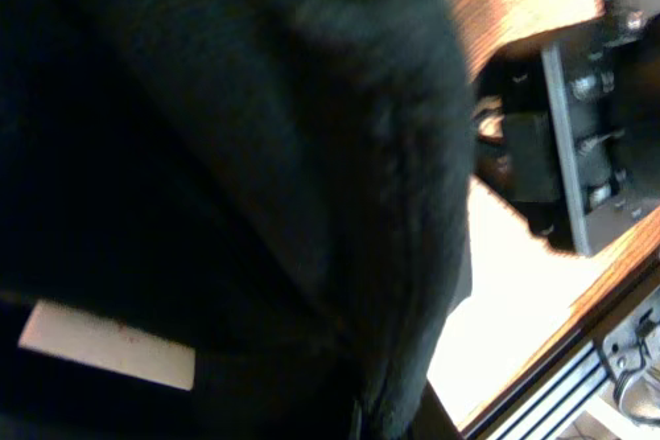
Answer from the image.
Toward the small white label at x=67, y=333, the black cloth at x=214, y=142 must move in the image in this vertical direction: down.
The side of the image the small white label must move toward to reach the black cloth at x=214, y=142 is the right.
